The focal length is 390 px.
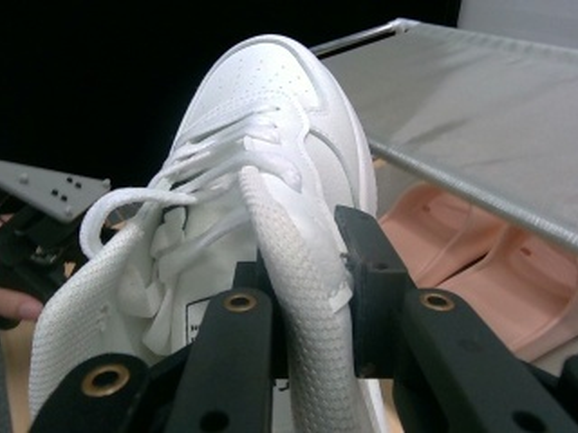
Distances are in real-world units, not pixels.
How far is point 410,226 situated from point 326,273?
1.236 ft

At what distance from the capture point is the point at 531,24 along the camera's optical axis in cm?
146.7

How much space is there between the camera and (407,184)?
21.24 inches

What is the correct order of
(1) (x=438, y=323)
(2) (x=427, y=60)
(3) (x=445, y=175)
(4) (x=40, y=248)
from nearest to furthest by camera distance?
(1) (x=438, y=323) → (3) (x=445, y=175) → (4) (x=40, y=248) → (2) (x=427, y=60)

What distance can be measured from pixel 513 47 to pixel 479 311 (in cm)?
26.5

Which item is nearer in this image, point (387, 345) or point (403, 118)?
point (387, 345)

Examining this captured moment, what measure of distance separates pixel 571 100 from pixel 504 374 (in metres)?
0.334

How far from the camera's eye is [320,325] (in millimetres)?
73

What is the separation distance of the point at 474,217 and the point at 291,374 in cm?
35.7

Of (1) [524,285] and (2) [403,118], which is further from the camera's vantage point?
(1) [524,285]

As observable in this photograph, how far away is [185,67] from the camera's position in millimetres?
1064

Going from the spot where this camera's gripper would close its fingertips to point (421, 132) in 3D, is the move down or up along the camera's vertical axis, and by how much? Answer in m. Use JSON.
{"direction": "up", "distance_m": 0.067}

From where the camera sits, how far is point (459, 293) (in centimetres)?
35.7

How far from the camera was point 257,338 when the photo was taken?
0.062 m

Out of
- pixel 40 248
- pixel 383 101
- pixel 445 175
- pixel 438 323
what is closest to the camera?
pixel 438 323

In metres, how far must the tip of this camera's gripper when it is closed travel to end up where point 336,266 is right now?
0.032

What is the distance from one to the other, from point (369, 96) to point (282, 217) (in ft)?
0.951

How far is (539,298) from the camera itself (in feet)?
1.161

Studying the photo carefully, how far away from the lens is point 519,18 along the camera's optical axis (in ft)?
4.901

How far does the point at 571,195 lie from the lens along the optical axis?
0.699ft

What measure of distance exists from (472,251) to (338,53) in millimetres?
272

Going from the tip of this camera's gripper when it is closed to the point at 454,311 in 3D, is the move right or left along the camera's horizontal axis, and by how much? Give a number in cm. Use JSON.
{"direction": "right", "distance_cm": 2.2}

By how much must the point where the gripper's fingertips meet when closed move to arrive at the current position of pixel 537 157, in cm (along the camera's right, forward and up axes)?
(14.8, 13.4, 4.3)

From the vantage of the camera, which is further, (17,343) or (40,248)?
(17,343)

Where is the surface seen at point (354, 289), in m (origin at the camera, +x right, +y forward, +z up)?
(0.013, 0.079, -0.015)

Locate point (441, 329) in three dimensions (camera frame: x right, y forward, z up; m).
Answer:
(0.025, 0.064, -0.018)

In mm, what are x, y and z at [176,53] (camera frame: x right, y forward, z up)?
(-299, 1031, 434)
